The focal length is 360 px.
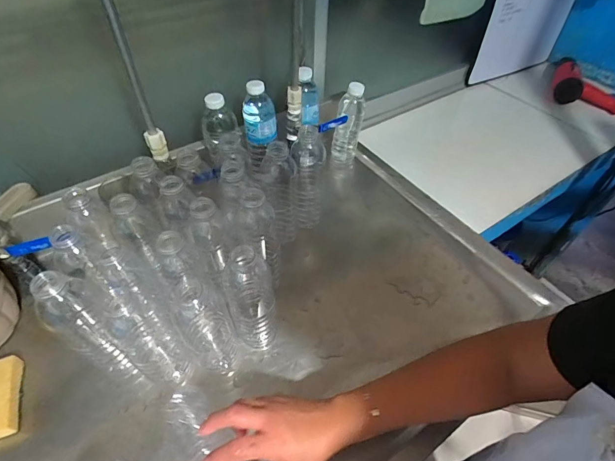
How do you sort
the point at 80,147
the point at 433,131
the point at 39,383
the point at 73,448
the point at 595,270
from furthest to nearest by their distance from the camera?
the point at 595,270 > the point at 433,131 > the point at 80,147 > the point at 39,383 > the point at 73,448

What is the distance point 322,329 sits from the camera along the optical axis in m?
0.557

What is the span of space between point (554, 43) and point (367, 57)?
26.53 inches

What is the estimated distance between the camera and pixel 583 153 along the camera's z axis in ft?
3.490

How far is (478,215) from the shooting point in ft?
4.365

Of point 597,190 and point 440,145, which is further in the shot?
point 597,190

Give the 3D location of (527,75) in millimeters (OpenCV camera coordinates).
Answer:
(751, -529, 1205)

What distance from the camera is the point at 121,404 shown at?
0.483 m

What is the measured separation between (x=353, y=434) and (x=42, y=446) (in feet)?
1.296

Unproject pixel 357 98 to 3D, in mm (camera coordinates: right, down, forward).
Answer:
(98, -261, 700)

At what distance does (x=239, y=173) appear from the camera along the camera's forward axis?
48.4 cm

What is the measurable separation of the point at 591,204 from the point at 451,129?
0.662 m

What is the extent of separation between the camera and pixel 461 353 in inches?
15.79

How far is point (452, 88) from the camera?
1072mm

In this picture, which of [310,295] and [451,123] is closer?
[310,295]

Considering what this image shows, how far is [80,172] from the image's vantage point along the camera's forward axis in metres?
0.660

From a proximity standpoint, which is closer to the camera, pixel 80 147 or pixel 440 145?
pixel 80 147

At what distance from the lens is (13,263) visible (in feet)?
1.759

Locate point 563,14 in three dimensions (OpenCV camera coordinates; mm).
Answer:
(790, -667, 1091)

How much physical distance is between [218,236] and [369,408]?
0.280 metres

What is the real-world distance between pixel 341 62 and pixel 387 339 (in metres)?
0.785

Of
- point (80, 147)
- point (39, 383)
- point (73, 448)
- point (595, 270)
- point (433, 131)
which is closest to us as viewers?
point (73, 448)

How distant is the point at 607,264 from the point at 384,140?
4.901 feet
